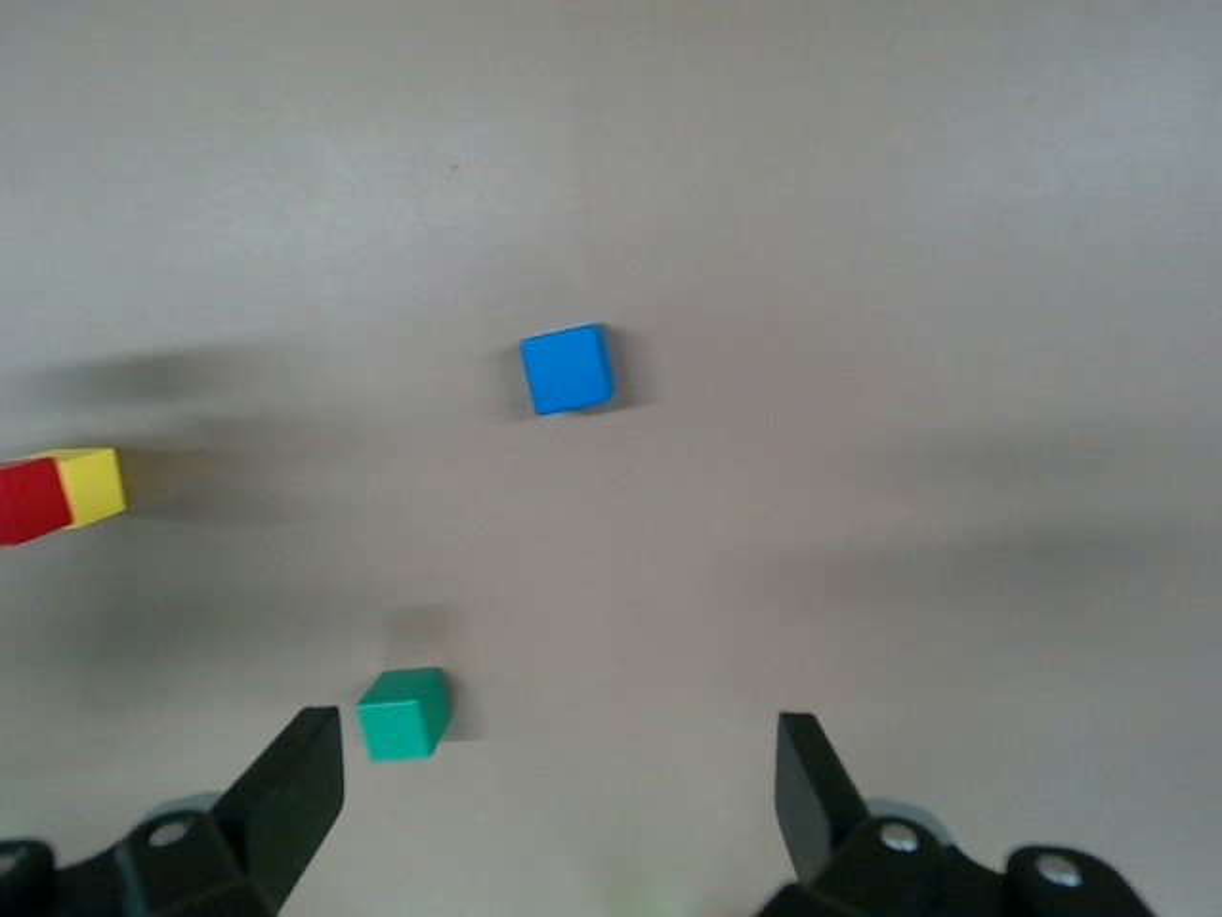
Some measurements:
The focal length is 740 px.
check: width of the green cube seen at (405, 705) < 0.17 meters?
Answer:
yes
